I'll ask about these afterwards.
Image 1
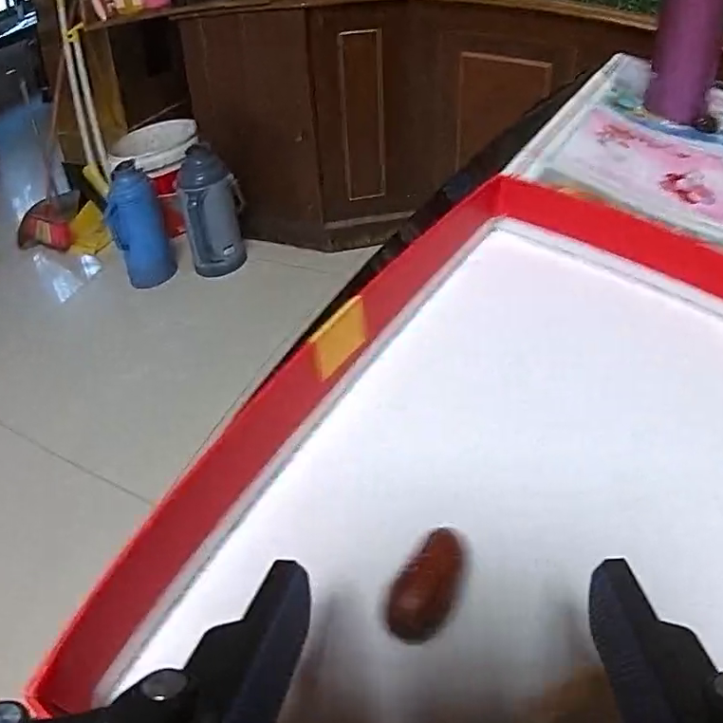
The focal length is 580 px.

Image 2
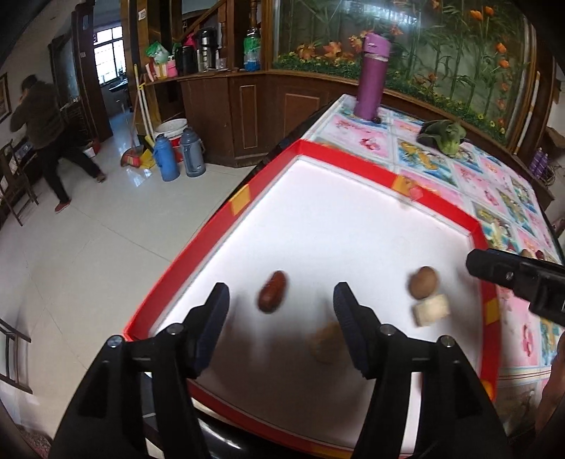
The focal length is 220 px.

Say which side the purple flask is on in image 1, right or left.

right

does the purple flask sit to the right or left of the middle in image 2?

right

